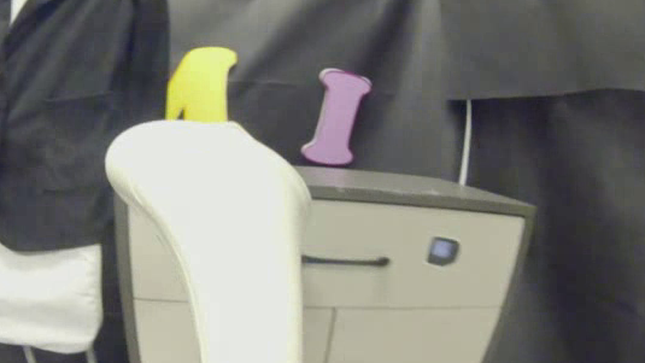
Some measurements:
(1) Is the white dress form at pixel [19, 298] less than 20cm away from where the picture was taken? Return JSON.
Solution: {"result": false}
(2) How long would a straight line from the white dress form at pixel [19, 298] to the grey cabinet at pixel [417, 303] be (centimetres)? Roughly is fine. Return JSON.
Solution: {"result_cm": 56}
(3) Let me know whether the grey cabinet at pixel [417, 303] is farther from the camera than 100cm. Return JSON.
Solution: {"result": false}
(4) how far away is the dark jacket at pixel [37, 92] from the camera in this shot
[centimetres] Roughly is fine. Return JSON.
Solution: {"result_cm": 44}
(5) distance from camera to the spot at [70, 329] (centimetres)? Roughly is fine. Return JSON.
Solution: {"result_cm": 44}
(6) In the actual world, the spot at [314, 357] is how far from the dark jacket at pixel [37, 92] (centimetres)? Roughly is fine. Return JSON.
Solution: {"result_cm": 57}
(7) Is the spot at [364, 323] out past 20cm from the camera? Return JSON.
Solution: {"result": true}
